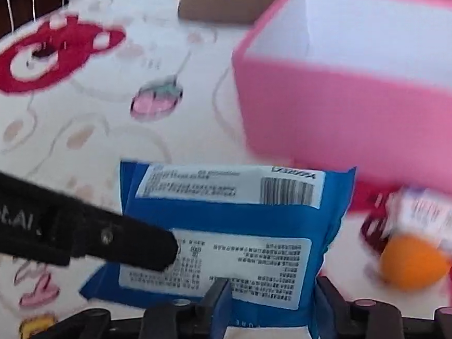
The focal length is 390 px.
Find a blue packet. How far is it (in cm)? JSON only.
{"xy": [262, 228], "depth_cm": 13.7}
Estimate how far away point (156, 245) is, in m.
0.134
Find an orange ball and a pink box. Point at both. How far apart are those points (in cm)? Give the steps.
Orange ball: at (412, 263), depth ≈ 25.1 cm
Pink box: at (412, 85), depth ≈ 24.7 cm
Difference in the image plane ≈ 12.3 cm
Depth difference = 25.1 − 24.7 = 0.4 cm
Total distance = √(difference in the image plane² + depth difference²) = √(12.3² + 0.4²) = 12.3 cm
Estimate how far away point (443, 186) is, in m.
0.307
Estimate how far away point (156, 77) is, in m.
0.458
